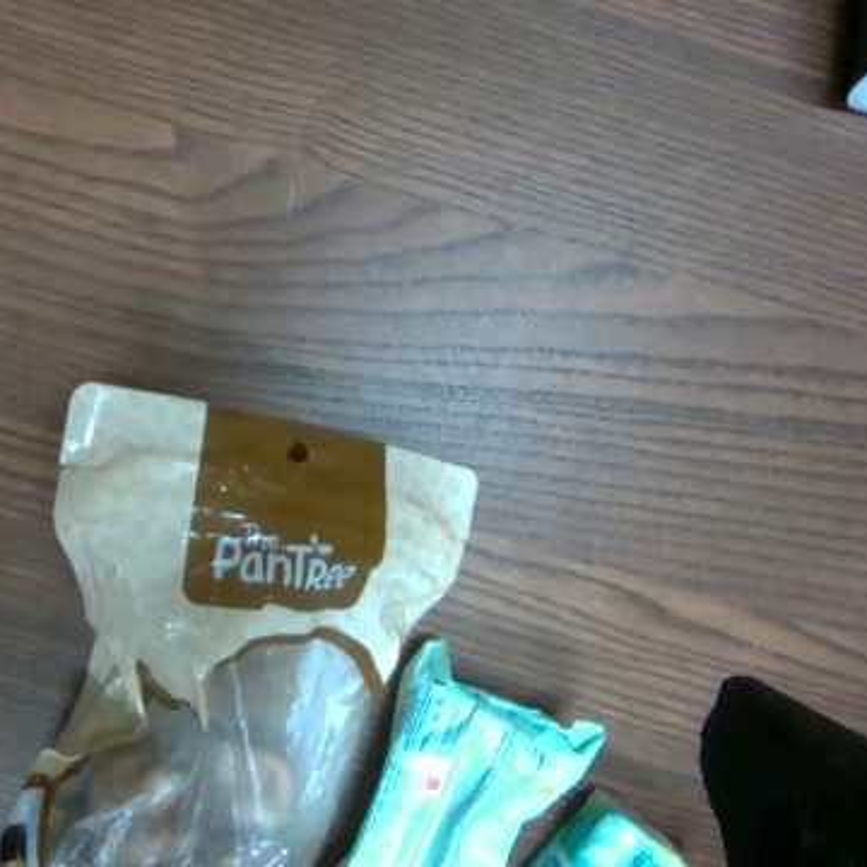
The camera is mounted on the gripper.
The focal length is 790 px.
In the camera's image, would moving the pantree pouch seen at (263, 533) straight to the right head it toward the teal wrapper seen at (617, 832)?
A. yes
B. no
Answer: A
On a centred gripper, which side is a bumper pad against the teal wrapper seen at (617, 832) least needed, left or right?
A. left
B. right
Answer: A
